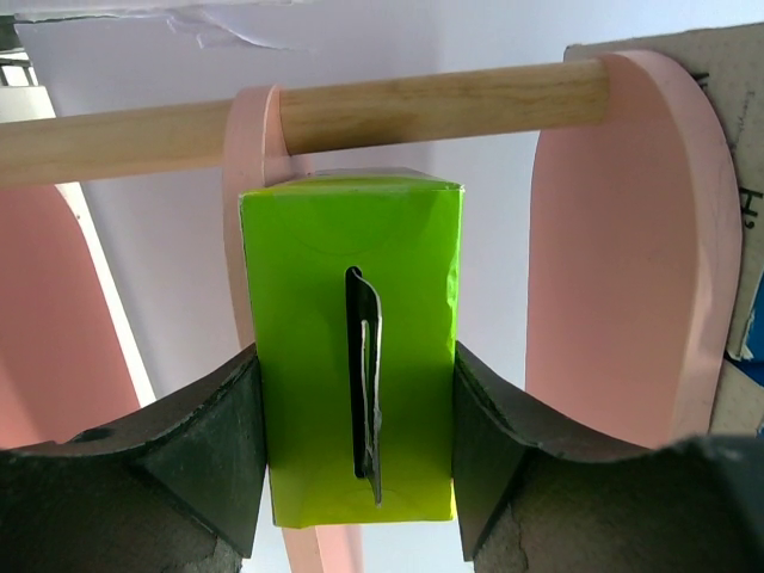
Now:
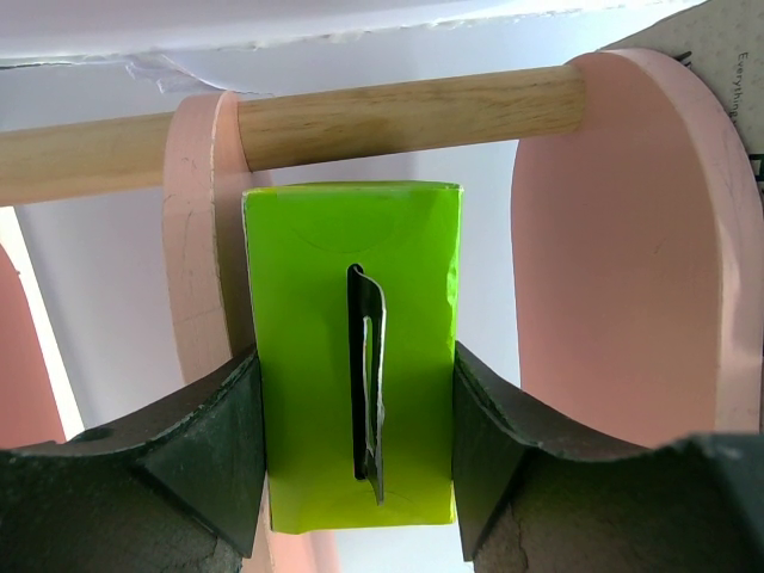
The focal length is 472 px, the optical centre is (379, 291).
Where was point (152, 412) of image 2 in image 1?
on the gripper
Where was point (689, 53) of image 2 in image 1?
[707, 74]
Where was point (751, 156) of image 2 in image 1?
[741, 190]
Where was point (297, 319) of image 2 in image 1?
moved
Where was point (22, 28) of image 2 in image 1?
out of view
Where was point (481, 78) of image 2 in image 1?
[509, 74]
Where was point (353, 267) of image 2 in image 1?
moved
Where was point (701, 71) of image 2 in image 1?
[714, 96]
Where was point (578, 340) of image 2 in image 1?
[578, 316]
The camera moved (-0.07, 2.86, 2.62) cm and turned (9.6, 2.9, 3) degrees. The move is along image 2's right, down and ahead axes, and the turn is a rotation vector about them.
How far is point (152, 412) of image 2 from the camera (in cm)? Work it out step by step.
Same point in image 1: it moves with the camera, so can't triangulate
Depth ~ 8.7 cm
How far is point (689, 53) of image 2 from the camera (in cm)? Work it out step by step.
Same point in image 1: (707, 74)
Lens distortion: small
With the camera's turn undone = (707, 74) rotated by (-9.6, -2.9, -3) degrees = (646, 154)
Parallax in y = 154 - 53 = 101 px
Pixels from centre = 154 - 291 = -137 px
Depth = (focal length * move down - pixels from centre * move ahead) / parallax = (472 * 2.86 - (-137) * 2.62) / 101 = (1349.92 - (-358.94)) / 101 = 1708.86 / 101 = 16.9 cm
